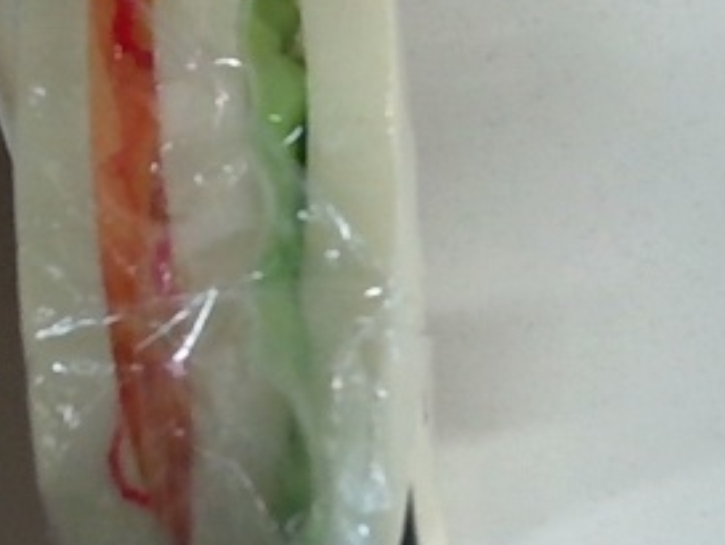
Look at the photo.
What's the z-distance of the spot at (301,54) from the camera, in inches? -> 4.7
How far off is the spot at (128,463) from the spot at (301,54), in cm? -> 5.0
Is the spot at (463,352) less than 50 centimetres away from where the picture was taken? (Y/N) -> Y.
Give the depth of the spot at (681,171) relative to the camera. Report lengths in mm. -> 194
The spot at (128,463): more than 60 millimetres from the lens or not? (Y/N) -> Y.
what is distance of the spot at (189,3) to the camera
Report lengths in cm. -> 11.6
